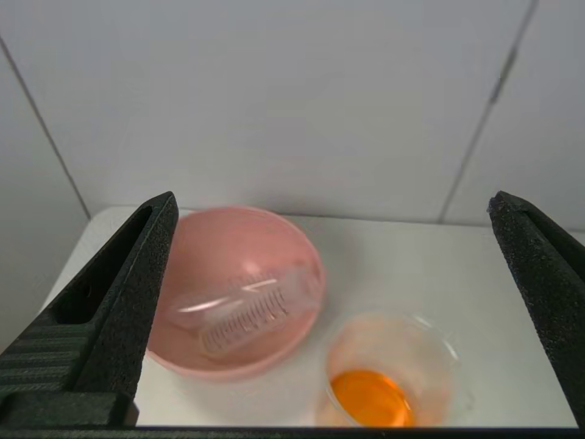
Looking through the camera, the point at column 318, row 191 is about 0.420m away.
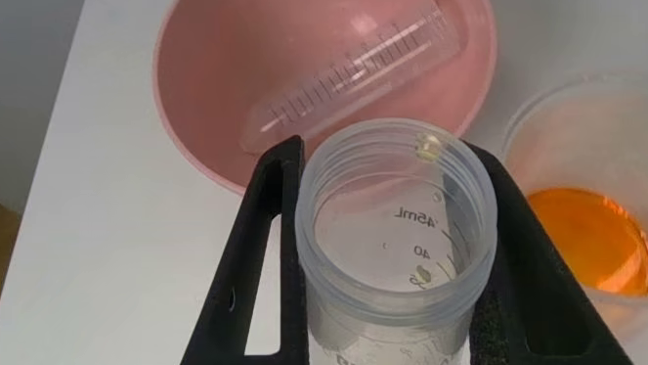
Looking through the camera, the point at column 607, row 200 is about 0.304m away.
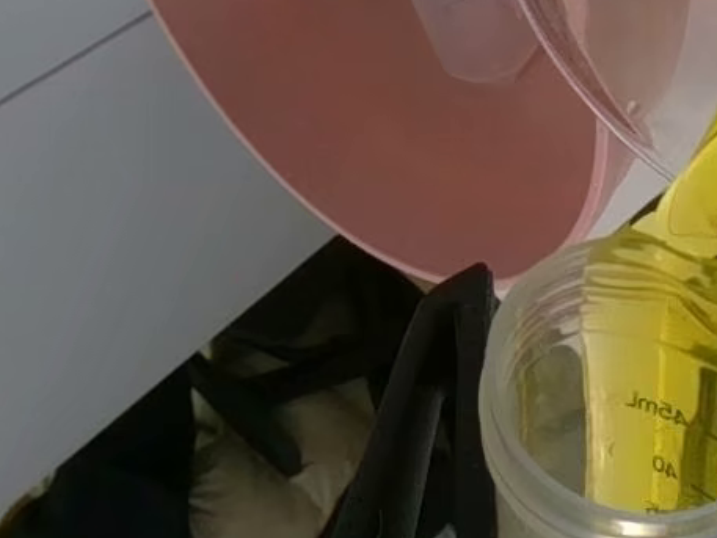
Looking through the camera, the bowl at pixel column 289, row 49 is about 0.292m away.
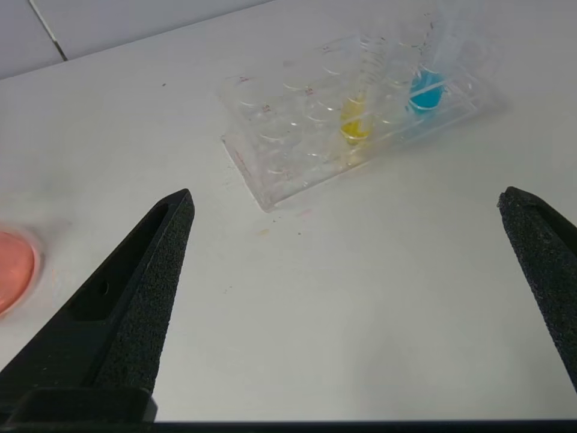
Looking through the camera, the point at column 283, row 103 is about 0.388m away.
